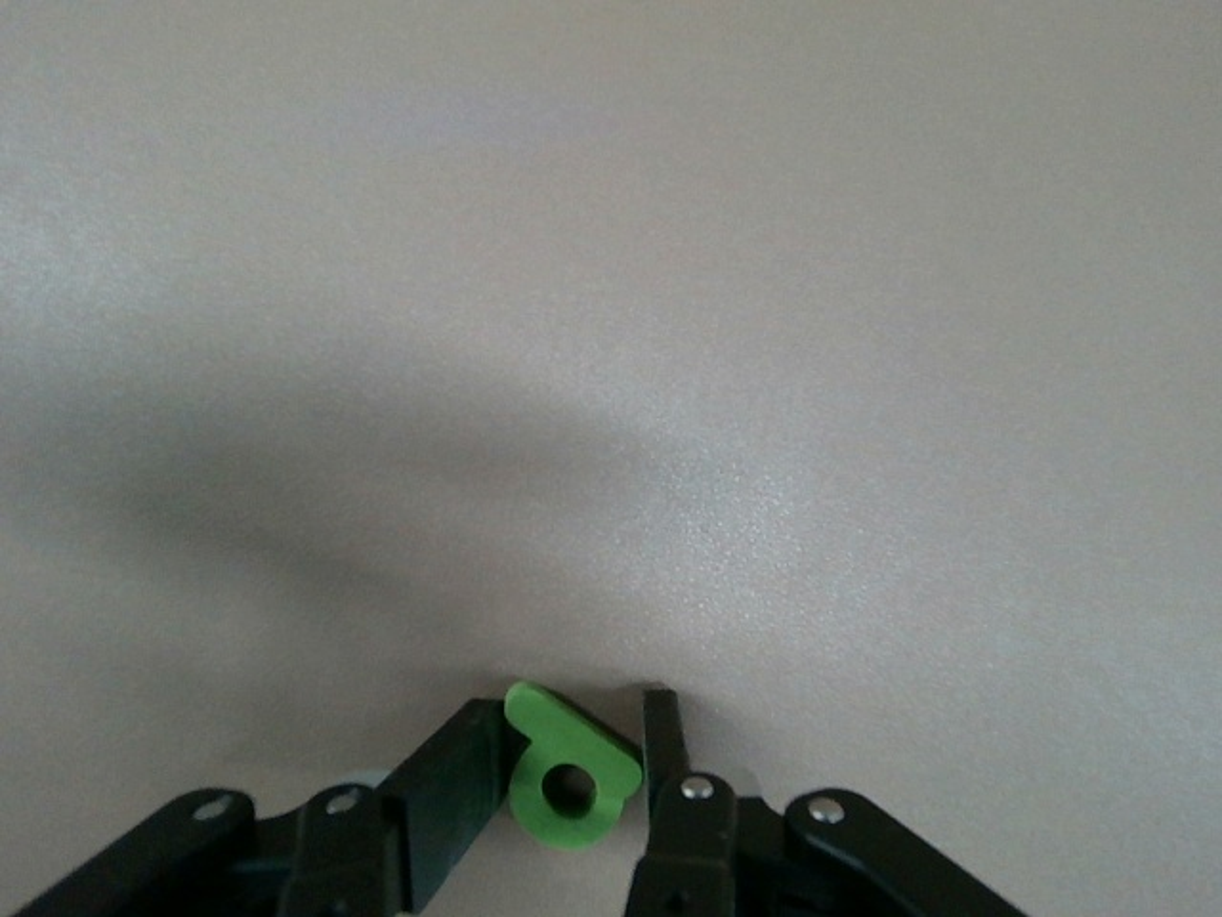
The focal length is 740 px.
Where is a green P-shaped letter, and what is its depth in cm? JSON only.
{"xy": [566, 820], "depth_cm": 14.8}
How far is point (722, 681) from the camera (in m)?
0.16
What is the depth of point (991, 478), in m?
0.17
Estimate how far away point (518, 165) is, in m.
0.16
